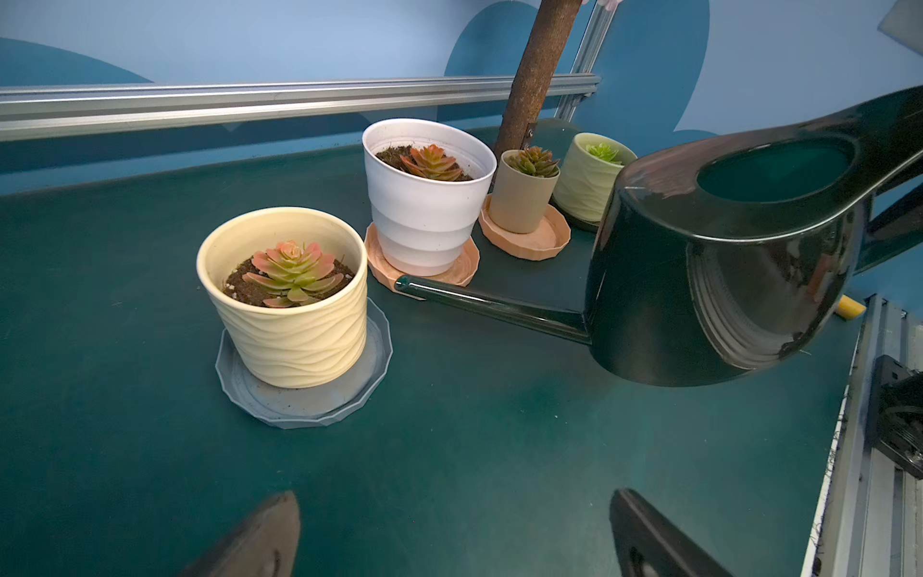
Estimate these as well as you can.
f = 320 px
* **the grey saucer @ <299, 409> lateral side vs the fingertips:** left
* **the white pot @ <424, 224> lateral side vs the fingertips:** left
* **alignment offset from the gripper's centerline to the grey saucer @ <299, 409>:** 12.2 cm to the left; 9.2 cm down
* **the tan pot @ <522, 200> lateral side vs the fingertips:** right
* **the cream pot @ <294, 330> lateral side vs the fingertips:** left
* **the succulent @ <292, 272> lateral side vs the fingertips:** left
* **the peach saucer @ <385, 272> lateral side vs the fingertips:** left
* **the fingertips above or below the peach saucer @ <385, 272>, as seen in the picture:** below
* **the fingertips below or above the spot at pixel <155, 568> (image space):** above
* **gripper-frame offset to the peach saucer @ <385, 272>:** 7.7 cm to the left; 4.0 cm down; 26.8 cm forward
